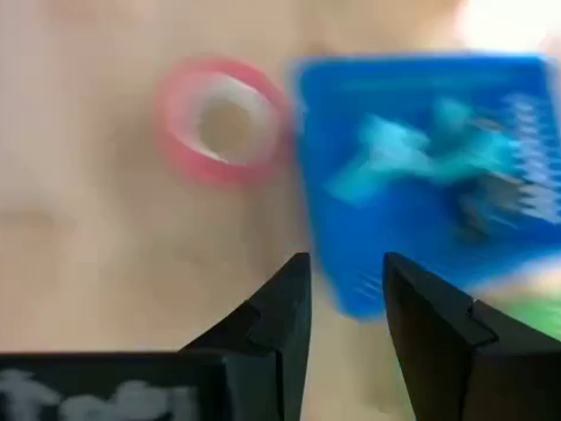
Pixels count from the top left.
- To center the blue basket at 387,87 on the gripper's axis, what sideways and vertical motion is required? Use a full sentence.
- The move is 2.5 centimeters to the right and 4.5 centimeters up.
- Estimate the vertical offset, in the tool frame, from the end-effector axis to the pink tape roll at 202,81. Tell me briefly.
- Approximately 4.9 centimeters up.
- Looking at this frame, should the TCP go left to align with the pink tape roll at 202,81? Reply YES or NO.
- YES.
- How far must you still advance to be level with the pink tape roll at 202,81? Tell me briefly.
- 10.1 centimeters.
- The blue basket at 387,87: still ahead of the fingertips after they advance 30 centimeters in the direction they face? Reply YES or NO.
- NO.
